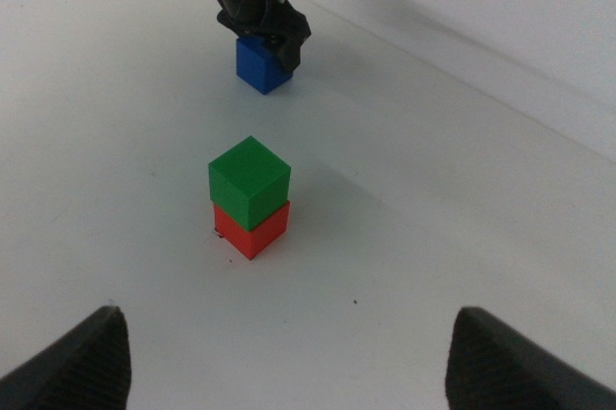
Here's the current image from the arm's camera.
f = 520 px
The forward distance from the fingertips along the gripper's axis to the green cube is 12.4 in.
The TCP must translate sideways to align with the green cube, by 0.7 in to the left.
